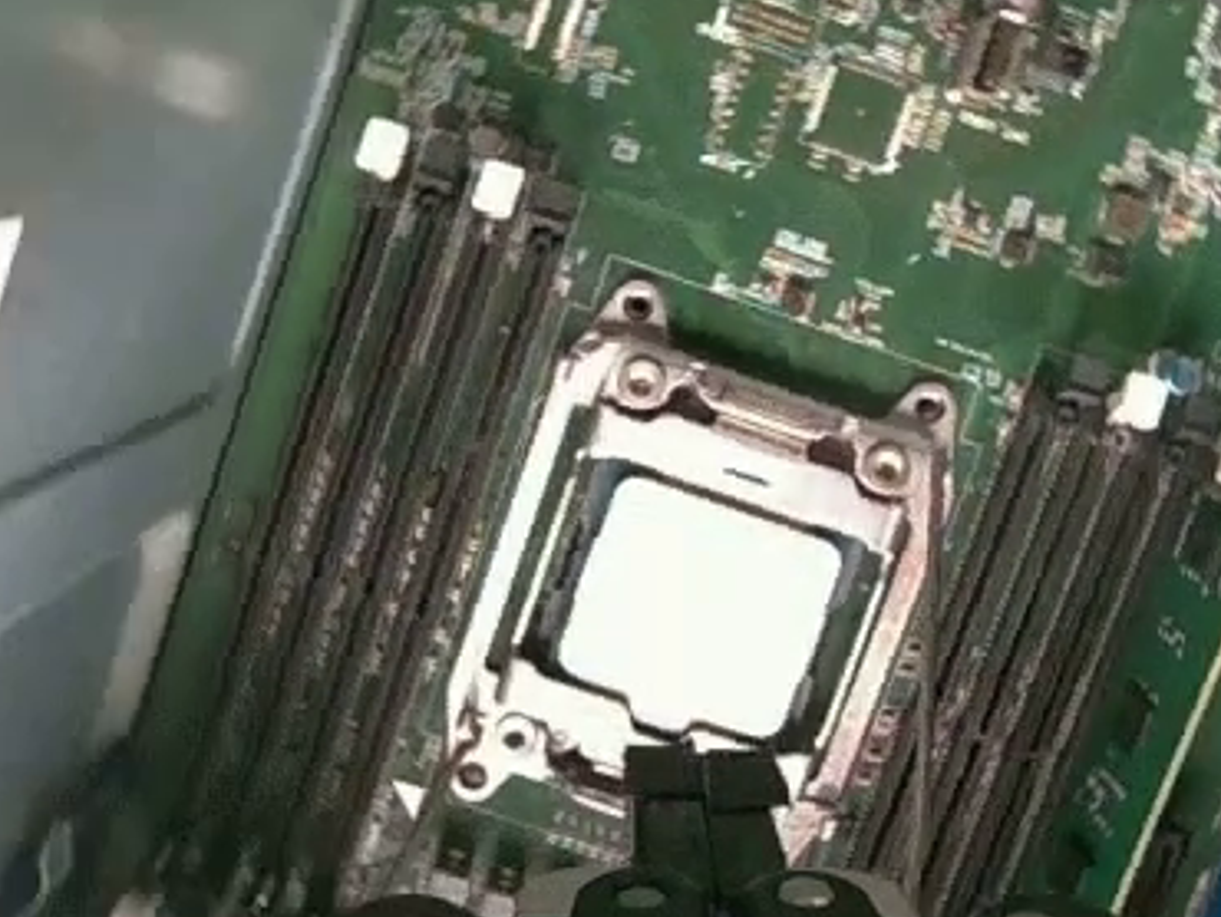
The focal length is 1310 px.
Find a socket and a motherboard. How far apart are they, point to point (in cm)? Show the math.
Socket: at (714, 601), depth: about 23.6 cm
Motherboard: at (899, 120), depth: about 23.6 cm
Difference across the image: about 9.3 cm
Depth difference = 23.6 - 23.6 = 0.0 cm
Straight-line distance = sqrt(difference across the image^2 + depth difference^2) = sqrt(9.3^2 + 0.0^2) = 9.3 cm
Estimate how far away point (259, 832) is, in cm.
25.0
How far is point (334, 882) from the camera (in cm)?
24.8
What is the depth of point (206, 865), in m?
0.248
